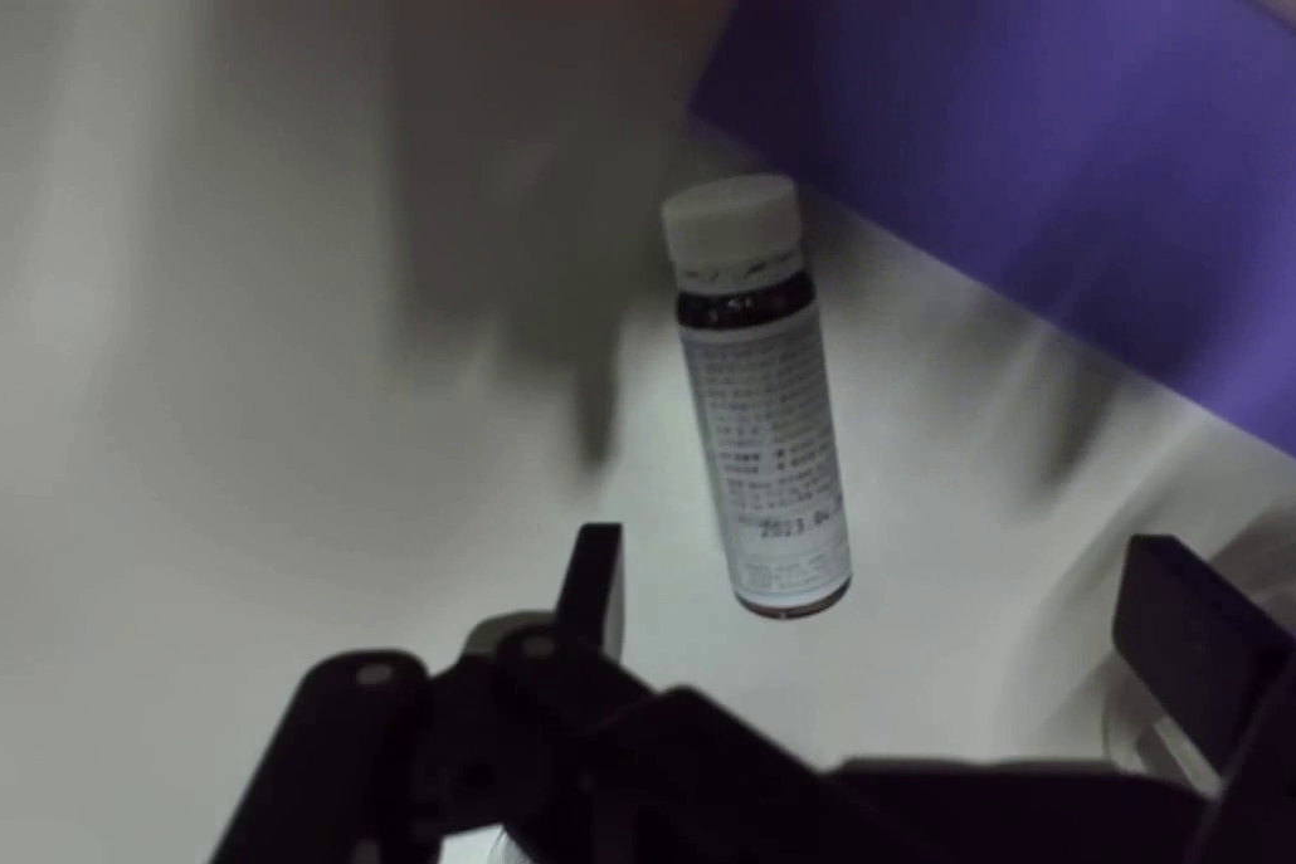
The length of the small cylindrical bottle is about 8.1 centimetres.
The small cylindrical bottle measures 2.3 centimetres across.
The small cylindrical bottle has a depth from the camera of 14.7 centimetres.
